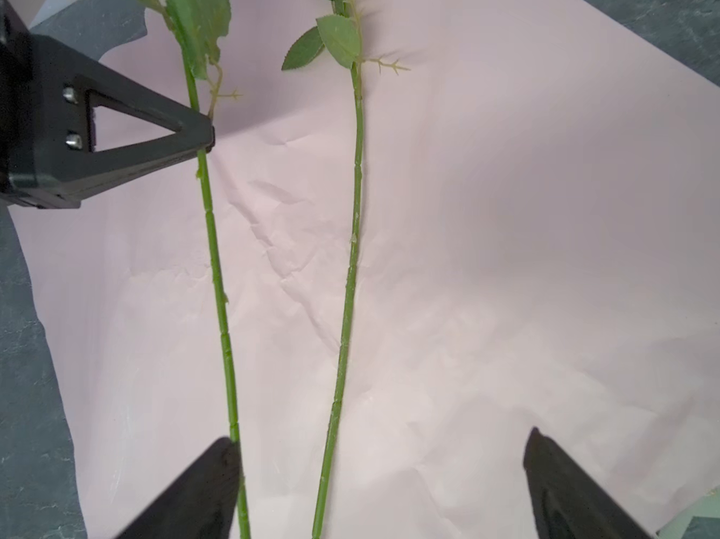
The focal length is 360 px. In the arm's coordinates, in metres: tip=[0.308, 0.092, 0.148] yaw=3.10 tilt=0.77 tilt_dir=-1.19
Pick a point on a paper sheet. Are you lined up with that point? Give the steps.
Paper sheet: at (629, 261)
Spot straight below the gripper: (462, 390)
Gap right in the picture ≈ 0.092 m
Gap up in the picture ≈ 0.065 m
Picture right, in the arm's axes = (cos(yaw), sin(yaw)) = (cos(3.10), sin(3.10)) = (-0.999, 0.042)
Picture up, in the arm's axes = (-sin(yaw), cos(yaw)) = (-0.042, -0.999)
Move = gap right * picture right + gap up * picture up = 0.092 * (-0.999, 0.042) + 0.065 * (-0.042, -0.999) = (-0.095, -0.061) m
New position = tip + move = (0.308, 0.092) + (-0.095, -0.061) = (0.213, 0.031) m
Distance to move = sqrt((-0.095)^2 + (-0.061)^2) = 0.113 m
Lined up (within 0.02 m)? 0.113 >= 0.02, so no
